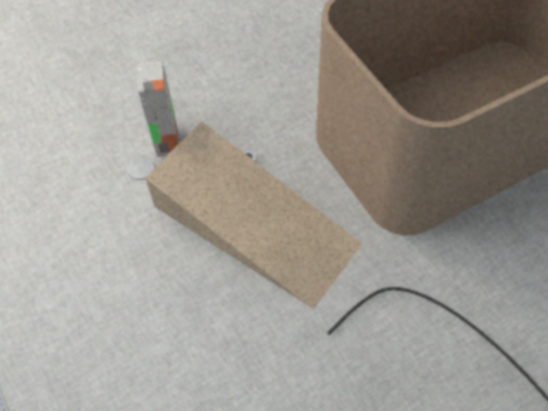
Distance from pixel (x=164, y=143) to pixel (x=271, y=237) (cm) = 13.5
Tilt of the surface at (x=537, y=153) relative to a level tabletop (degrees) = 90
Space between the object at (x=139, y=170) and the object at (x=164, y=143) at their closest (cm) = 0.5
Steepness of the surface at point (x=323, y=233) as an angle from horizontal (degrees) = 15
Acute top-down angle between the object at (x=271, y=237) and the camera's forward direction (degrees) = 52
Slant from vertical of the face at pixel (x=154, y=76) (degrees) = 89
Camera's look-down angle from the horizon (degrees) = 57
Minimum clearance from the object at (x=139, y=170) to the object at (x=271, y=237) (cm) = 2.4
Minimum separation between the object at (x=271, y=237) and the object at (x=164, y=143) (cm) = 1.8
